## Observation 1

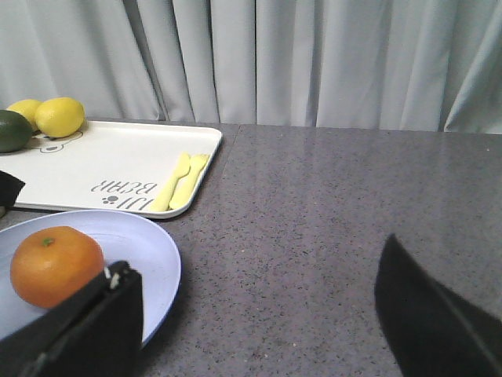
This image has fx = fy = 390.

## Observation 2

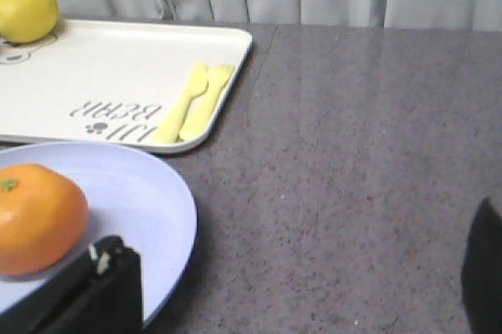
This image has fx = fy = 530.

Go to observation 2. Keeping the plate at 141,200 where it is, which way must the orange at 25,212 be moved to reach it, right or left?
right
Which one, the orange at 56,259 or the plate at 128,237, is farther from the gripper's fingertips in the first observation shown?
plate
